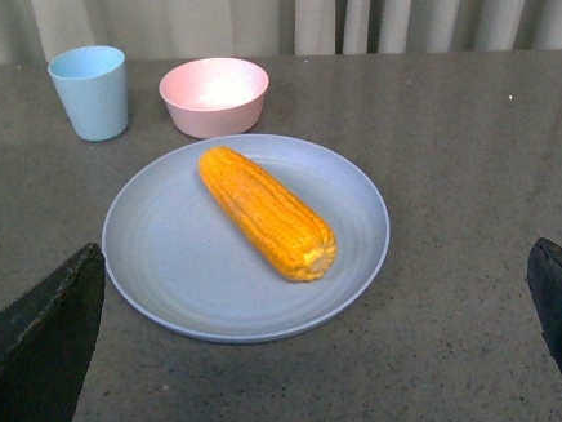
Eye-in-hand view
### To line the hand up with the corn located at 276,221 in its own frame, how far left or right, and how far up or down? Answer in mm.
left by 6 millimeters / down by 172 millimeters

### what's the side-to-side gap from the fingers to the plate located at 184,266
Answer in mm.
left by 76 millimeters

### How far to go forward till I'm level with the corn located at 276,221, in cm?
about 22.3 centimeters

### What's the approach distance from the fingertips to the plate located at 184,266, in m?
about 0.219 meters

